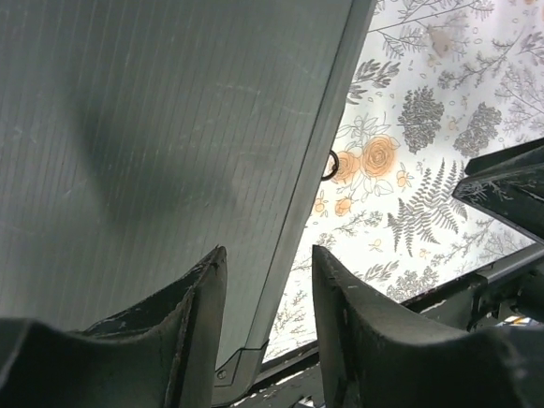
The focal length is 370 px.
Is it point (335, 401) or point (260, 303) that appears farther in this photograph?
point (260, 303)

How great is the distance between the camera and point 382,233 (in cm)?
37.7

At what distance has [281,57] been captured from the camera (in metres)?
0.173

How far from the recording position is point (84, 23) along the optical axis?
135mm

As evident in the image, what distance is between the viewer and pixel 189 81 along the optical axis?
15.7cm

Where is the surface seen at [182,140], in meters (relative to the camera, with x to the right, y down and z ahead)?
(-0.040, -0.028, 0.163)

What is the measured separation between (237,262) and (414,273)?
0.959 feet

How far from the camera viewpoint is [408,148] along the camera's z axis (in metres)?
0.359

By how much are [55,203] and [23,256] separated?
2.5 cm

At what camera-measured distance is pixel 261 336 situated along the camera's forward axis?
214mm

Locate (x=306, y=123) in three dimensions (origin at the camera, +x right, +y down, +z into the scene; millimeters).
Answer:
(18, -41, 188)

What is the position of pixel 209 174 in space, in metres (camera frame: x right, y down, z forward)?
(-0.030, -0.014, 0.173)

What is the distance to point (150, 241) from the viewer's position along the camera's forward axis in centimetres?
16.9

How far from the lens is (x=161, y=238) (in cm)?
17.1

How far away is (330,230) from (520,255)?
33.5cm

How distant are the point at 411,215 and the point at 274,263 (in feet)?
0.773

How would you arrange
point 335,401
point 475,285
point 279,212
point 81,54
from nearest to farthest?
point 335,401
point 81,54
point 279,212
point 475,285

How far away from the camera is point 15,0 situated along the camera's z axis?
12.5 cm

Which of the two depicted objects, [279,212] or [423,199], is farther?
[423,199]

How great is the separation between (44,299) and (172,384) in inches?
4.64

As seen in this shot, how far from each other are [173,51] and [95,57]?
3.0cm

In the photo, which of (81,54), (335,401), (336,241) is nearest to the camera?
(335,401)

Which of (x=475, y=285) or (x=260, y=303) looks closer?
(x=260, y=303)
